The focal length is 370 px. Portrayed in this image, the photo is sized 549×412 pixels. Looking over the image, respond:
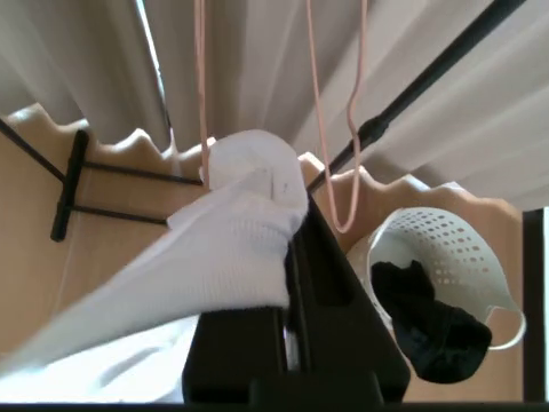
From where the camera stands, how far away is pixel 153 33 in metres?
0.71

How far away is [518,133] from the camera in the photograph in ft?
3.20

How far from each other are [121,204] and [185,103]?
504 millimetres

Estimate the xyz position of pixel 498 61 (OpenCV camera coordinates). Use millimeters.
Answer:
(410, -266, 711)

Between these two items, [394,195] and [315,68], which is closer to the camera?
[315,68]

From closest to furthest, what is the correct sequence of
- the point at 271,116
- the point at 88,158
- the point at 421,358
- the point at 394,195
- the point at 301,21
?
the point at 301,21 < the point at 421,358 < the point at 271,116 < the point at 88,158 < the point at 394,195

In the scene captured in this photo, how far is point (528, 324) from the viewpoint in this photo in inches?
56.82

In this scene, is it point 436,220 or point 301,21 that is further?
point 436,220

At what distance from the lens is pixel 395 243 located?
1.42 m

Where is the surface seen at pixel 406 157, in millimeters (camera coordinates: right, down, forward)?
(422, -155, 1226)

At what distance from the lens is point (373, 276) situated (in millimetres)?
1343

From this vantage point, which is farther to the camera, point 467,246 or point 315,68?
point 467,246

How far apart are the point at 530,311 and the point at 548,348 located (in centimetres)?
13.4

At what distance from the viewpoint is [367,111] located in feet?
3.30

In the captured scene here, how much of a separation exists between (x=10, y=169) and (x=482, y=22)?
1.46 metres

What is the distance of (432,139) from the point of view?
107.4 centimetres

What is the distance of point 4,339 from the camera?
3.750ft

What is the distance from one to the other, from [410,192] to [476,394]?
2.510 ft

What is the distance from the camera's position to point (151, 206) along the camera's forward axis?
1.32m

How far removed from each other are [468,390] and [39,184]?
1717 mm

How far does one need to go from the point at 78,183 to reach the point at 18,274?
0.37 metres

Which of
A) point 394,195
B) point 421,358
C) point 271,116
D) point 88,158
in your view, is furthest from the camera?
point 394,195

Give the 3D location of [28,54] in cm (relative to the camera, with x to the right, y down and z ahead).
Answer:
(-61.2, -37.8, 87.0)
